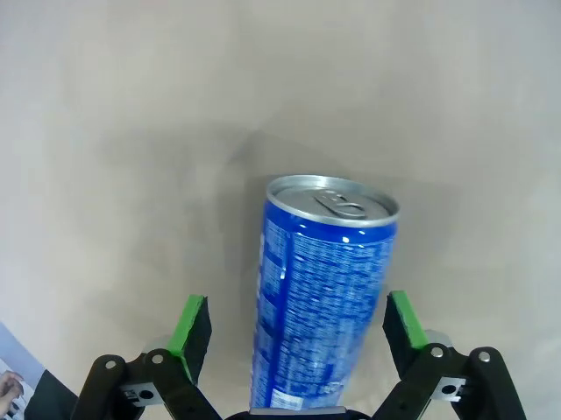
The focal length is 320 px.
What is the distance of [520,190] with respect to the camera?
0.132 metres

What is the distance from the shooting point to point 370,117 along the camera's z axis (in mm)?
129

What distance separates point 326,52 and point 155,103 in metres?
0.081

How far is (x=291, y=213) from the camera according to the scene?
0.104 metres

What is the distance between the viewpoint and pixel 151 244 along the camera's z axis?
0.163 m

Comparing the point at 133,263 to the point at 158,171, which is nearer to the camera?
the point at 158,171

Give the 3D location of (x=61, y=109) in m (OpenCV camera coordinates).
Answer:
(-0.120, -0.058, 0.140)

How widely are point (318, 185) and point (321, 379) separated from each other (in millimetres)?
83

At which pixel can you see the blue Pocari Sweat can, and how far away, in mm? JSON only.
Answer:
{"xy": [322, 293], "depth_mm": 107}

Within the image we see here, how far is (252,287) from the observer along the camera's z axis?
16.6cm

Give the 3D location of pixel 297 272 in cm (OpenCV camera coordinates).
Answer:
(0.6, 1.9, 10.6)

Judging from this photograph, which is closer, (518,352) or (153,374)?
(153,374)

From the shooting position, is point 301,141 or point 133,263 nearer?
point 301,141

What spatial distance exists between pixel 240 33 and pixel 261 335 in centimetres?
12.8

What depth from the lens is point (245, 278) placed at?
0.164 meters

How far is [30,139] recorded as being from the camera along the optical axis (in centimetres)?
14.8

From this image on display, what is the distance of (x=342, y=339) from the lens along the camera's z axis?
0.114 m

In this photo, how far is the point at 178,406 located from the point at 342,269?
0.067 metres
